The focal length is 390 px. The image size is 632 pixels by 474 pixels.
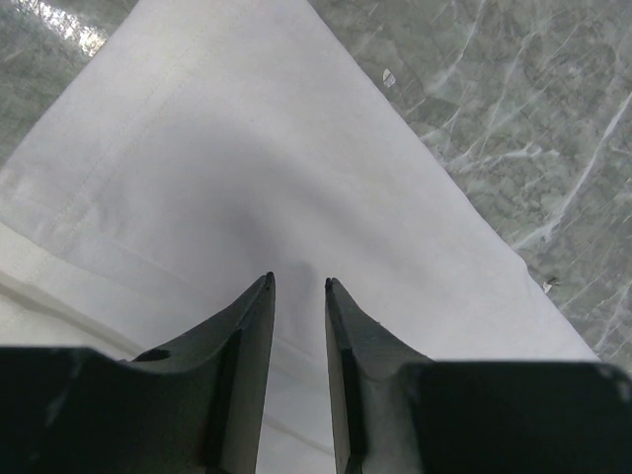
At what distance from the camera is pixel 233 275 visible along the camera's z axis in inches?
6.57

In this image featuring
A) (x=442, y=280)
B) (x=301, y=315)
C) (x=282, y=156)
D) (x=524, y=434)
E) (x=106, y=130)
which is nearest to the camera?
(x=524, y=434)

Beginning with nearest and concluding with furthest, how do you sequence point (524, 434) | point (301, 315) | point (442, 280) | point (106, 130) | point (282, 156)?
point (524, 434) < point (106, 130) < point (282, 156) < point (301, 315) < point (442, 280)

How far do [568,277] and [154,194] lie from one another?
0.259 m

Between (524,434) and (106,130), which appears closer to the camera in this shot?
(524,434)

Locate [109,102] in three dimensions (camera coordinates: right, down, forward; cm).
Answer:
(-7.1, -4.8, 13.3)

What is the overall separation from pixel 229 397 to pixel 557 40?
23.3 centimetres

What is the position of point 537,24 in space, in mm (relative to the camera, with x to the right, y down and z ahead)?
(113, -109, 193)

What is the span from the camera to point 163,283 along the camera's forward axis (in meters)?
0.156

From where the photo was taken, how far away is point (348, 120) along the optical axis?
0.168 metres

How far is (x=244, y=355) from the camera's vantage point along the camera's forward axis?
0.089 m

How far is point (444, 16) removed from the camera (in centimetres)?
17.2

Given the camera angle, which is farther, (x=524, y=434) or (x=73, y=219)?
(x=73, y=219)

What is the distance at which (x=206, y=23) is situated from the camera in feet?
0.452

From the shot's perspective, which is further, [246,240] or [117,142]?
[246,240]

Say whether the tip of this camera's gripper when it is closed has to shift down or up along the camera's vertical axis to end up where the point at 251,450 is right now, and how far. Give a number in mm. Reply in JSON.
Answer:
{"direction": "down", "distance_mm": 40}

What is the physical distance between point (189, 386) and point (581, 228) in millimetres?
274

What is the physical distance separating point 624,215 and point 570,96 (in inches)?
4.18

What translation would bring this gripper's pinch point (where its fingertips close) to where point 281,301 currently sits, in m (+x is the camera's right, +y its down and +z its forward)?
(-0.009, 0.011, 0.030)

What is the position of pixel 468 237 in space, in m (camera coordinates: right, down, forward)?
(0.085, -0.001, 0.212)

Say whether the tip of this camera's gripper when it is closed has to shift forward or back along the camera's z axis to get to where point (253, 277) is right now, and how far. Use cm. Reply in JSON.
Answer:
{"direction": "forward", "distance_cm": 2.1}

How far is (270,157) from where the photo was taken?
159mm

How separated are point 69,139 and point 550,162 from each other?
239mm

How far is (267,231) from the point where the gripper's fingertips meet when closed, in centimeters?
3.1

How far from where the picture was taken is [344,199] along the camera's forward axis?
17.7 cm

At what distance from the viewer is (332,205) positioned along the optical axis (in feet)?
0.577

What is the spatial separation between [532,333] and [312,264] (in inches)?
6.83
